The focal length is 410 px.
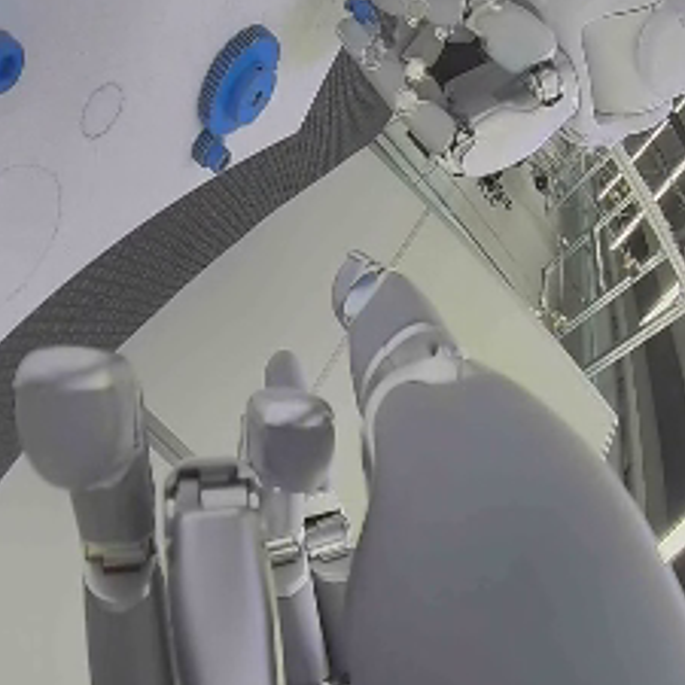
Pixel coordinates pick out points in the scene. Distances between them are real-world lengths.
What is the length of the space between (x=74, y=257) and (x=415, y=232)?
3.235ft

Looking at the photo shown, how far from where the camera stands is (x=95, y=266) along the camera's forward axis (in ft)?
0.834

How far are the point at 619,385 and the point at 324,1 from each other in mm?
2492

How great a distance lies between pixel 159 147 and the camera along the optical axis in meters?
0.234

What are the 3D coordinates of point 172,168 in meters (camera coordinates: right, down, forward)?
(-0.115, -0.095, 0.262)

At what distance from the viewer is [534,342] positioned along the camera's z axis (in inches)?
45.00

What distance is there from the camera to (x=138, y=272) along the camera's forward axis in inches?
12.57

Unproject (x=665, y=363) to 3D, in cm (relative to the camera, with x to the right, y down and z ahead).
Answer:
(195.8, 2.8, 202.2)

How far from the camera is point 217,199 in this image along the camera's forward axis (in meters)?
0.375

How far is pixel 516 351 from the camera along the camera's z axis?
1125 millimetres

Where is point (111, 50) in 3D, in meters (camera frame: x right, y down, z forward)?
(-0.100, -0.103, 0.152)

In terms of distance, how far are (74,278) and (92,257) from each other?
0.017 meters

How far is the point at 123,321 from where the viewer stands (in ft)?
1.127

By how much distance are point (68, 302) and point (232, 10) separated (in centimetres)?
17.4

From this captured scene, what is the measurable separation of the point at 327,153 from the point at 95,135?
45.4 centimetres

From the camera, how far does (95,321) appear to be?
29.4 cm

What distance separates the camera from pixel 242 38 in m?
0.224
